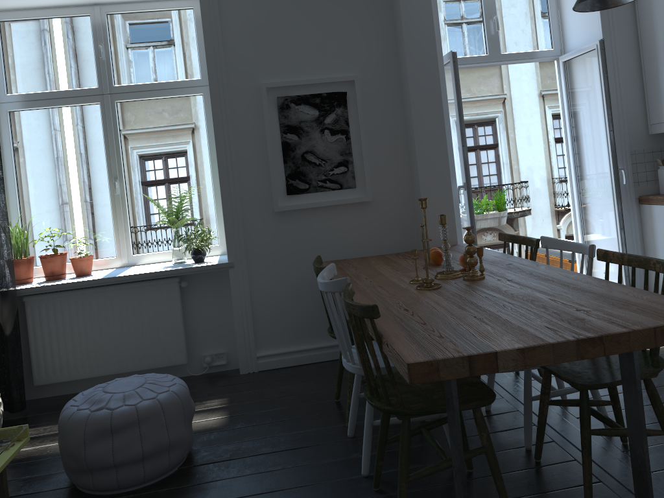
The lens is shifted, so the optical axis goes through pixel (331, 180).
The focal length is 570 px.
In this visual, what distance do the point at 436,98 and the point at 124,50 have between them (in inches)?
92.9

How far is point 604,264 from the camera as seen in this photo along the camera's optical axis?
14.1m

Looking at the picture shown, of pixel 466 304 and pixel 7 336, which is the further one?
pixel 7 336

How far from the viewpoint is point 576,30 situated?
4577 millimetres

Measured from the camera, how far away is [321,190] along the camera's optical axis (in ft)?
13.1

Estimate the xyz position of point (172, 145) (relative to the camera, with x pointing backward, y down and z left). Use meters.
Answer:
(-4.35, -0.27, 1.21)

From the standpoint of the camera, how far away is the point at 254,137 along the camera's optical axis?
3.94 m

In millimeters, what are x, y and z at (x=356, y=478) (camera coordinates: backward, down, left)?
(-2380, 1242, -101)

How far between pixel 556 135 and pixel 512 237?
10.8m

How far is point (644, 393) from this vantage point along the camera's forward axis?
9.52ft

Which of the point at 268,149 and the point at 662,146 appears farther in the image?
the point at 662,146

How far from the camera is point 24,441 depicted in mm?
2256

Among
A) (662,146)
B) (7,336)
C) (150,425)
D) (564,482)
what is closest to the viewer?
(564,482)

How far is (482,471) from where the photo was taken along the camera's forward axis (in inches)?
91.8

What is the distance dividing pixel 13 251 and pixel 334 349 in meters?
2.31

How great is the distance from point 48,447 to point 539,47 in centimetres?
2498

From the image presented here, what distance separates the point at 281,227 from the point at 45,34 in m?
2.29

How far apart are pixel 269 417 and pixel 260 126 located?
1.87 metres

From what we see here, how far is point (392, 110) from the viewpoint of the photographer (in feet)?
13.4

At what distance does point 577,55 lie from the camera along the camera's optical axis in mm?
4471

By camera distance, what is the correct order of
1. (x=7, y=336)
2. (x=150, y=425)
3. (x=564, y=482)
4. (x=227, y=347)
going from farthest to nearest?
(x=227, y=347) > (x=7, y=336) > (x=150, y=425) > (x=564, y=482)

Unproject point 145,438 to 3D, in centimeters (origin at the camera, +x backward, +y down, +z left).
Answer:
(-248, 112, 81)

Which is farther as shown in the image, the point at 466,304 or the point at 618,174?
the point at 618,174
